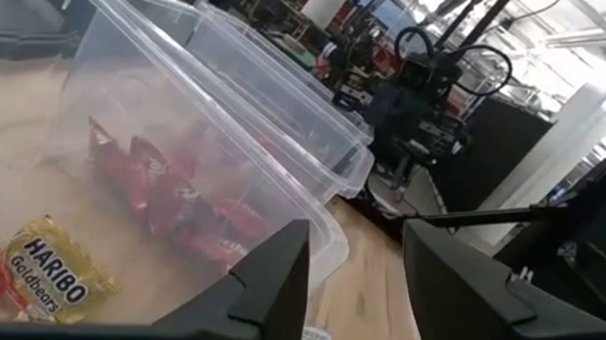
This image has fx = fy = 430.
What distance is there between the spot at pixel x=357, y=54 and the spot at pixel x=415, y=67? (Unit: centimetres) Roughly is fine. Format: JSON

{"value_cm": 131}

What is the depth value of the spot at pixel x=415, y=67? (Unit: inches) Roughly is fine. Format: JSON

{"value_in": 23}

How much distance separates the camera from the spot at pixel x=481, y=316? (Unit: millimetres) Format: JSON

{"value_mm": 66}

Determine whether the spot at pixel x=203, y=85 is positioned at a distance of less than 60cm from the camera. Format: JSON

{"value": true}

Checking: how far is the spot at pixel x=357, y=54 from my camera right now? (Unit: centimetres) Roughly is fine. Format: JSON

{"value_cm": 184}

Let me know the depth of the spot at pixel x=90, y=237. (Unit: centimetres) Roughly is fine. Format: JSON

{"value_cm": 32}

